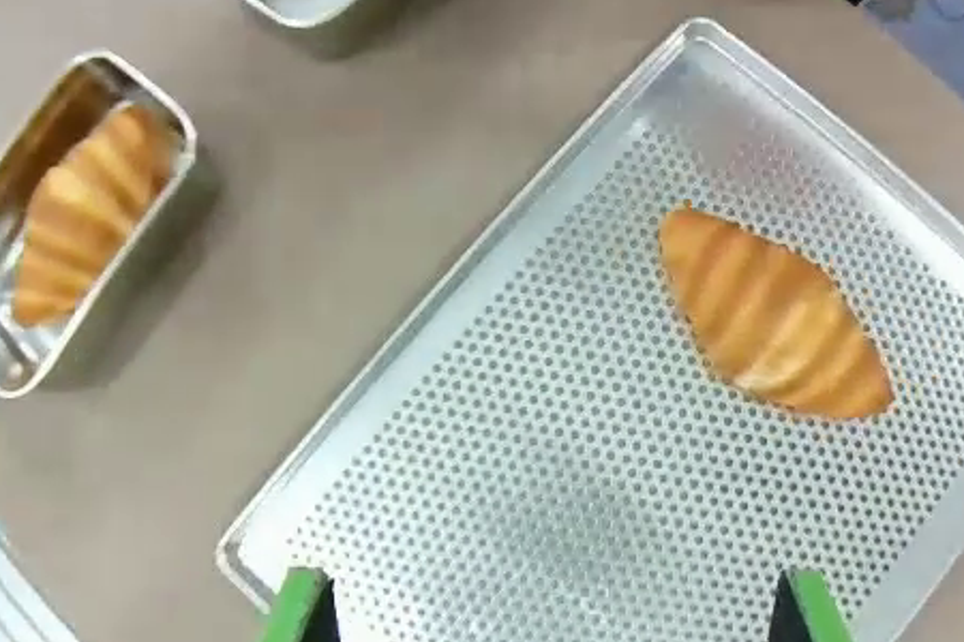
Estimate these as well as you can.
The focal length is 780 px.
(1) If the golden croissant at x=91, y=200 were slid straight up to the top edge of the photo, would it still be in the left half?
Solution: yes
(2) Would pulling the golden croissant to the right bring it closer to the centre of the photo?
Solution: yes
